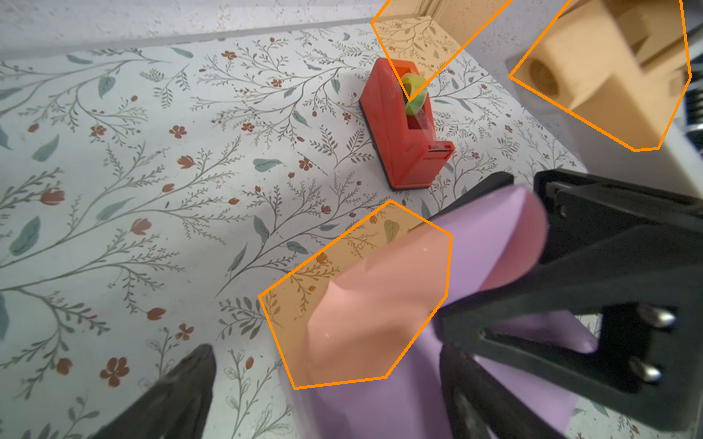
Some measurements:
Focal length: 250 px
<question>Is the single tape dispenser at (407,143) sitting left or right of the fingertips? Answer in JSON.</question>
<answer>{"answer": "right"}</answer>
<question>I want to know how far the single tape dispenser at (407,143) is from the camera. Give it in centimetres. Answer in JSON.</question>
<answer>{"answer_cm": 27.2}</answer>
